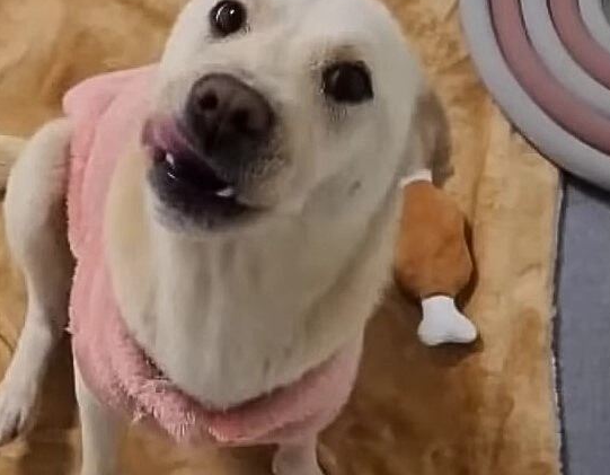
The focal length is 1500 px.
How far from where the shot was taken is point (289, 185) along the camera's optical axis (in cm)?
105

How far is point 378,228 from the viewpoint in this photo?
3.84ft

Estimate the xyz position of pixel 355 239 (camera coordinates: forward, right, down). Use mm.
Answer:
(1159, 39, 2)

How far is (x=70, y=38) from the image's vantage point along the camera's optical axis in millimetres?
1786

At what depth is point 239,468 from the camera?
153 cm

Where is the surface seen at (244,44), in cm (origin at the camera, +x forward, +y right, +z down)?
(107, -4, -14)

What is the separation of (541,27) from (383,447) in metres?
0.55

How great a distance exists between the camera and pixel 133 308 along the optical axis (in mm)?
1201

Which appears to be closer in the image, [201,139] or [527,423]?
[201,139]

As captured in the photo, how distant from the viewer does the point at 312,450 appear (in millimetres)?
1478

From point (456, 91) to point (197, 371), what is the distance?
70 cm

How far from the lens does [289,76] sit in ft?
3.49

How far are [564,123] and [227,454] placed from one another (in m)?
0.56

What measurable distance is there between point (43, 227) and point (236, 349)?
0.97 feet

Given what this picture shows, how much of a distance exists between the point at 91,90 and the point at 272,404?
0.34m

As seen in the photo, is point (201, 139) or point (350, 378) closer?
point (201, 139)

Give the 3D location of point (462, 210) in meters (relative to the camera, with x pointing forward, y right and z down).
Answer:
(1.71, 0.18, -0.03)

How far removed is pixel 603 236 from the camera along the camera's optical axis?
1.72 metres

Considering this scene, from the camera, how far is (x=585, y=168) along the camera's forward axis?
5.66ft

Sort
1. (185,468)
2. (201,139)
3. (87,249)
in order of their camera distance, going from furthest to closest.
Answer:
(185,468), (87,249), (201,139)

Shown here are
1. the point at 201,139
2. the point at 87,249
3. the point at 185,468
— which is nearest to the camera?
the point at 201,139

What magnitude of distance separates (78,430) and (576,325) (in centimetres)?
56
